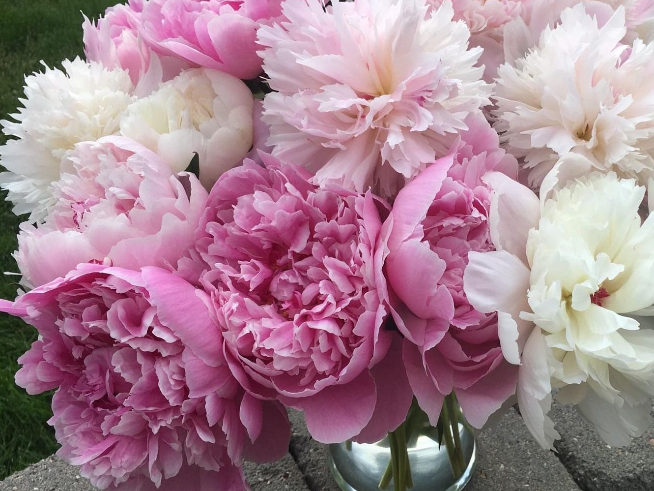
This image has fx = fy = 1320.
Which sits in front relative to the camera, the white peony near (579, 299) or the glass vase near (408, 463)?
the white peony
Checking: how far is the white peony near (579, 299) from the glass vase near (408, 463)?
31.4 centimetres
